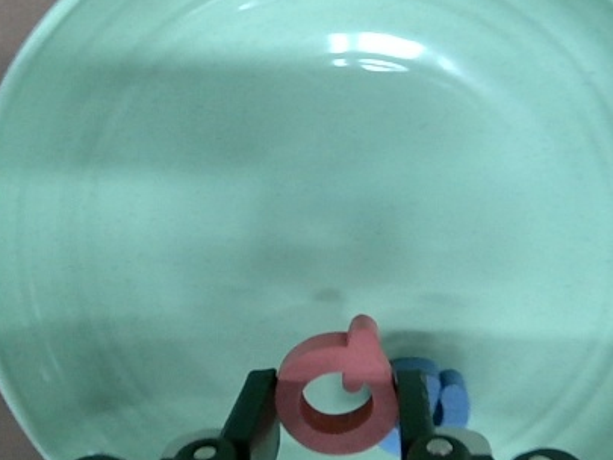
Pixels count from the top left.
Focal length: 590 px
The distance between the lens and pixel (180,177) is 17 cm.
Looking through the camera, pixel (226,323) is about 18 cm away.
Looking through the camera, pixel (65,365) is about 18 cm away.
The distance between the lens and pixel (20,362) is 18 cm.
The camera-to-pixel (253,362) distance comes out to 19 cm.
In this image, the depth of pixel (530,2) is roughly 14 cm.
